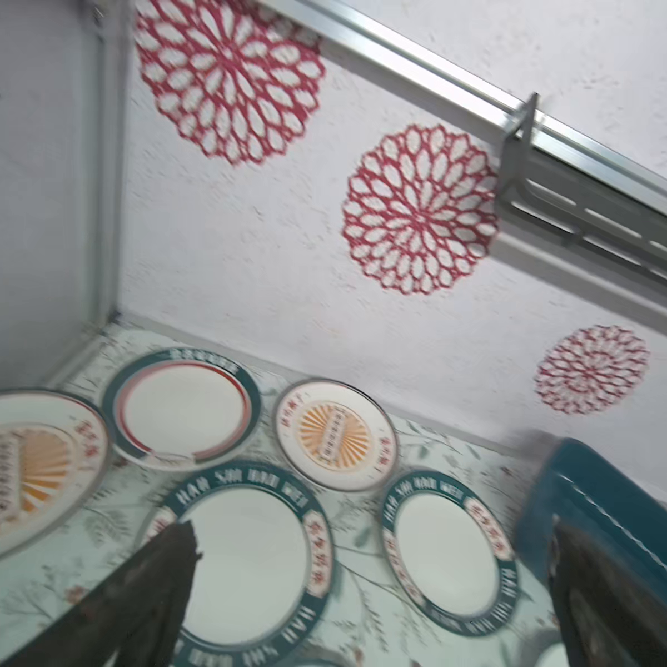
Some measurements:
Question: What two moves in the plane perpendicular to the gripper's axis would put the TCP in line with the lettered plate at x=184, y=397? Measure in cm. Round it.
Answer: Left: 22 cm, down: 19 cm

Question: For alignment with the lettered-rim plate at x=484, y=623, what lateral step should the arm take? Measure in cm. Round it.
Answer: Right: 12 cm

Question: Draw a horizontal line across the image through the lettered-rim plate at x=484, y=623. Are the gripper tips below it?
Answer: No

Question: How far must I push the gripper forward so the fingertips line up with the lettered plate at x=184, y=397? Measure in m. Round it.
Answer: 0.32 m

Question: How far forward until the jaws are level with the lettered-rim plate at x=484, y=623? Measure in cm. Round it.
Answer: 16 cm

